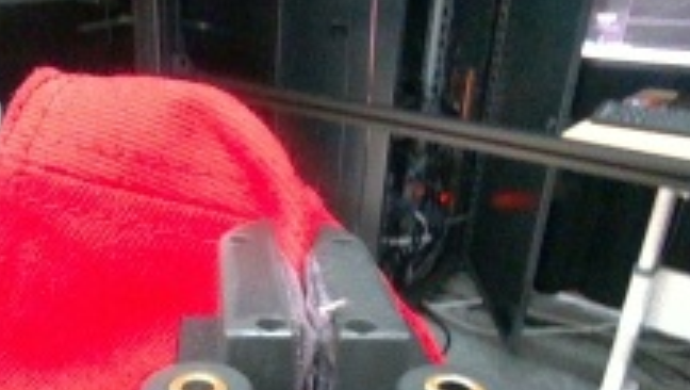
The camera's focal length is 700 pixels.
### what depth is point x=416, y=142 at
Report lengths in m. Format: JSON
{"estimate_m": 2.03}

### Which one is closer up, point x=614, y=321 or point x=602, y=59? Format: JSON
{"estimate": "point x=602, y=59"}

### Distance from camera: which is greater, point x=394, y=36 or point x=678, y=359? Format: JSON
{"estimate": "point x=678, y=359"}

